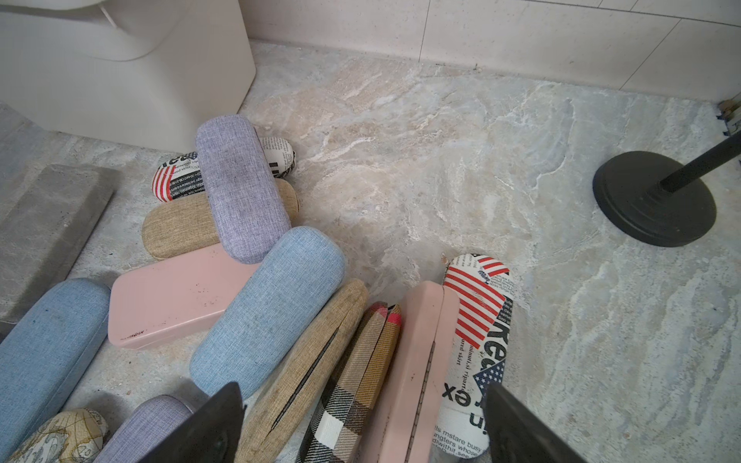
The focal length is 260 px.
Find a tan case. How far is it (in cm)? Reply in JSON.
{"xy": [305, 361], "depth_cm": 19.1}
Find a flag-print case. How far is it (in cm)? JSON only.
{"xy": [477, 320], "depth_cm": 22.3}
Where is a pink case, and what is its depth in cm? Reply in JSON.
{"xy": [417, 361], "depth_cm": 18.0}
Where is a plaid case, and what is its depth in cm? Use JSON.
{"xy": [352, 381], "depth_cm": 18.5}
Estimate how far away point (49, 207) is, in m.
0.282
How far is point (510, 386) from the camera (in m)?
0.236
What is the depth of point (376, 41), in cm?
42.1
